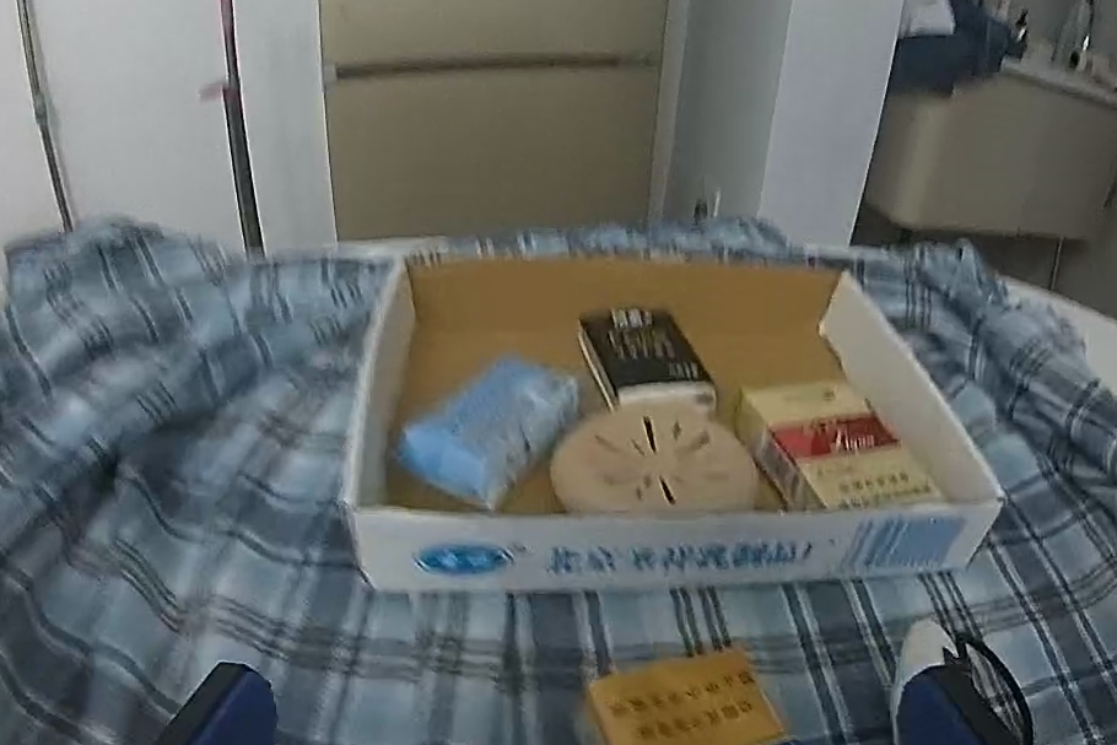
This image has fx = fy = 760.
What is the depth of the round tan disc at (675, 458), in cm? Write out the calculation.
Actual size ≈ 8.0 cm
Endpoints: (551, 462), (750, 457)
Apparent size = √((750 − 551)² + (462 − 457)²) = 199 px
Depth = focal length × actual size / apparent size = 760 × 8.0 / 199 = 30.6 cm
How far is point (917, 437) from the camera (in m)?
0.320
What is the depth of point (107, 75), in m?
1.219
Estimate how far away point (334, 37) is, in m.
0.927
